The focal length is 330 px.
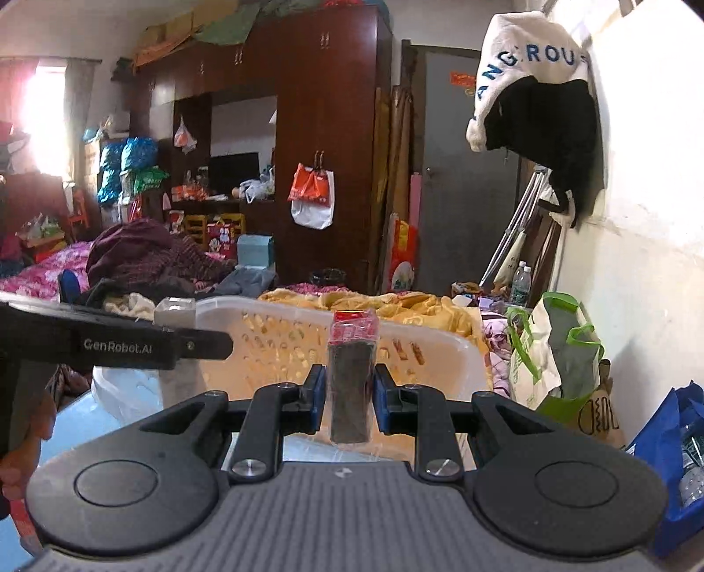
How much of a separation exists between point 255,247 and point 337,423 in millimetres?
2509

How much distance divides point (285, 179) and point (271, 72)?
0.920 meters

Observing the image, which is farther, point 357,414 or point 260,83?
point 260,83

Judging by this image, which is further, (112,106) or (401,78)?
(112,106)

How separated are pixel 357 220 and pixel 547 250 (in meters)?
1.401

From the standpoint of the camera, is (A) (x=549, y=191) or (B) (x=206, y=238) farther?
(B) (x=206, y=238)

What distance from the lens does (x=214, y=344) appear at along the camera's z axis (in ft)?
0.578

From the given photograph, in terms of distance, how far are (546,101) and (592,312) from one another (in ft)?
2.435

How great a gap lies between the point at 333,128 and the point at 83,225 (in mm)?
2721

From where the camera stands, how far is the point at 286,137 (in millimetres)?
2278

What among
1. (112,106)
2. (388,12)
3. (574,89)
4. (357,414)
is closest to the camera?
(357,414)

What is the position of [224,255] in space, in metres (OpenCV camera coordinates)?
(-0.989, -0.305, 2.495)

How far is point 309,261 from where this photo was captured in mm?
2545

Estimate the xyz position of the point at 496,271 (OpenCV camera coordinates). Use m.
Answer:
(0.817, -0.120, 1.682)

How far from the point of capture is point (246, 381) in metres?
0.341

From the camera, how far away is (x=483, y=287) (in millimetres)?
1676

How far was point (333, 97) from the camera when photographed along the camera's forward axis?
2.076m

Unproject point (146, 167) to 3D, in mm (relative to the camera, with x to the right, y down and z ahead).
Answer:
(-1930, -1201, 2546)

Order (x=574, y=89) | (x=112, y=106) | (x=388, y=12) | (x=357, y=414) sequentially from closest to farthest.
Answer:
(x=357, y=414) → (x=574, y=89) → (x=388, y=12) → (x=112, y=106)

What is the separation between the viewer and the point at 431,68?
2.062 meters

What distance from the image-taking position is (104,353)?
107mm

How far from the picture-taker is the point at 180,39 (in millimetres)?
2176

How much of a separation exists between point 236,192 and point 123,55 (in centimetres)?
257.4
